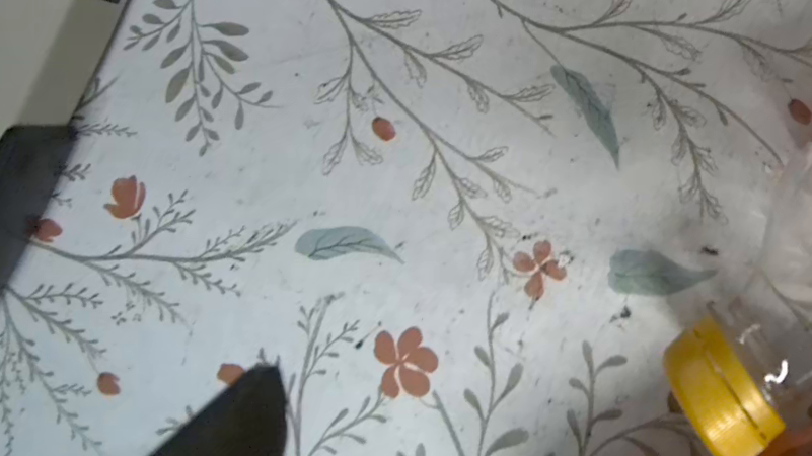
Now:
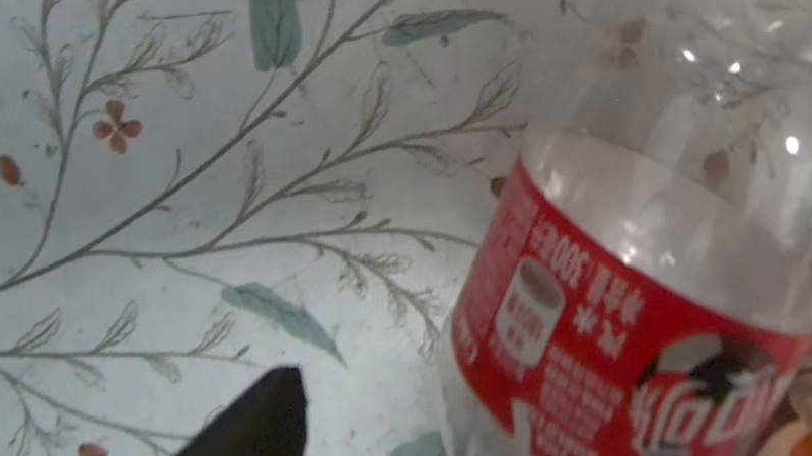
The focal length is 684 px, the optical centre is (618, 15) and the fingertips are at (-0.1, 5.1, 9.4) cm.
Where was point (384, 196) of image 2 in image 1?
[709, 67]
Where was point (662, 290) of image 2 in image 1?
out of view
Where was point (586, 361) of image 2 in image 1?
out of view
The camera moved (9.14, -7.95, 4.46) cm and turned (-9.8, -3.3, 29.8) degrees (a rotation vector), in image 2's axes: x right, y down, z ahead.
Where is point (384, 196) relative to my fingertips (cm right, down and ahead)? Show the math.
Same point in image 1: (709, 67)
Lens distortion: small
Without the rotation = (709, 67) rotated by (9.8, 3.3, -29.8) degrees = (733, -108)
Disparity in x = 733 - 384 = 349 px
Pixels from centre = 733 - 618 = 115 px
Depth = (focal length * move right - pixels from centre * move ahead) / disparity = (684 * 9.14 - 115 * 4.46) / 349 = (6251.76 - 512.9) / 349 = 5738.86 / 349 = 16.4 cm
Right of the camera: about -5.6 cm
Down from the camera: about 4.1 cm
Offset = (right, down, depth) - fingertips = (-5.6, 4.1, 16.4) - (-0.1, 5.1, 9.4) = (-5.5, -1.0, 7.0) cm
Between the fingers? no
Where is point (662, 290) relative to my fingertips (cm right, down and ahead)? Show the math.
Same point in image 1: out of view, so can't triangulate
Estimated depth: about 9.7 cm
Right of the camera: about 0.6 cm
Down from the camera: about 3.6 cm
Offset = (right, down, depth) - fingertips = (0.6, 3.6, 9.7) - (-0.1, 5.1, 9.4) = (0.7, -1.5, 0.3) cm
Between the fingers? maybe
